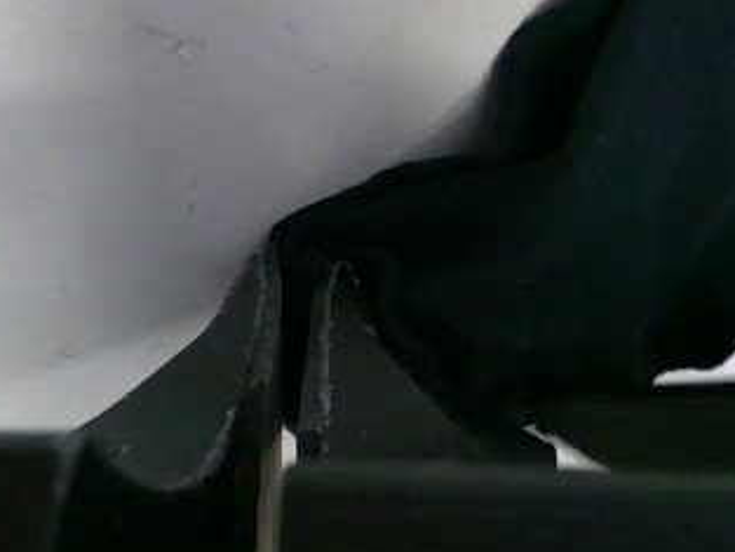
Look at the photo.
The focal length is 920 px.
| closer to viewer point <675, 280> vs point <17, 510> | point <17, 510> |
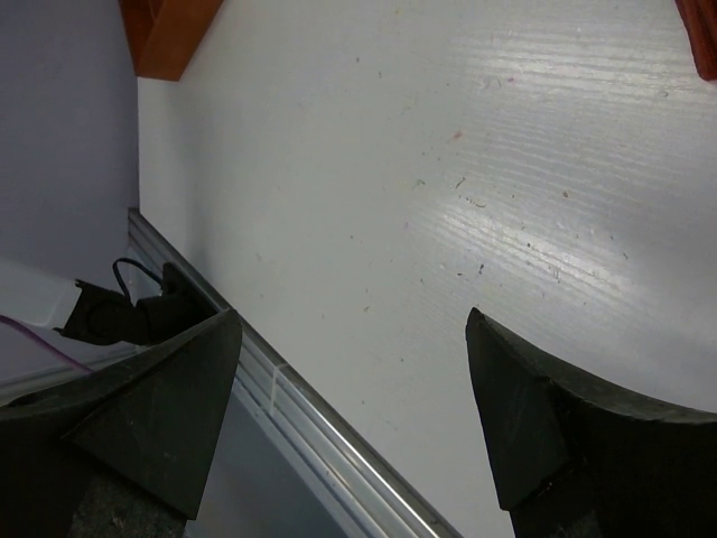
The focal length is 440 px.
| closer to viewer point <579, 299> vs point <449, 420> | point <579, 299> |
